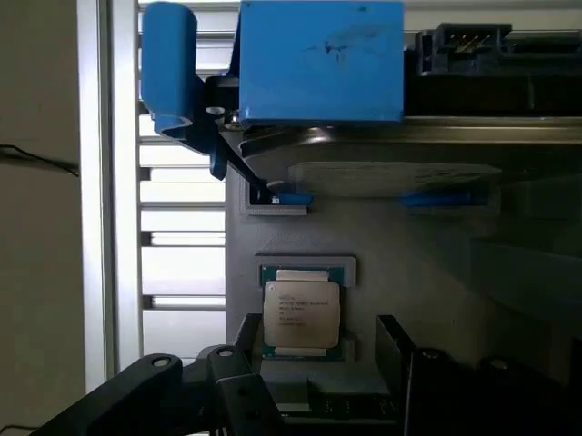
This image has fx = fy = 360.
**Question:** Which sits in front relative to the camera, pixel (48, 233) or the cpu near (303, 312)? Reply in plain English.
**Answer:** I'd say the cpu near (303, 312).

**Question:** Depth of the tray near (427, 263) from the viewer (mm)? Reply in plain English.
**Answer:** Looks like 205mm.

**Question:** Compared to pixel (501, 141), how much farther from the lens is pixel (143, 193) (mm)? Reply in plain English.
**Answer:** Pixel (143, 193) is 152mm farther back.

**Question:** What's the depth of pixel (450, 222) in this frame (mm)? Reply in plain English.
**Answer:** It's roughly 204mm from the lens.

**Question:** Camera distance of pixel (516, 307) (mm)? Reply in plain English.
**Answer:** Somewhere near 159mm.

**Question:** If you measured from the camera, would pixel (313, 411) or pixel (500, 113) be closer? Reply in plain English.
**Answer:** Pixel (500, 113) is nearer.

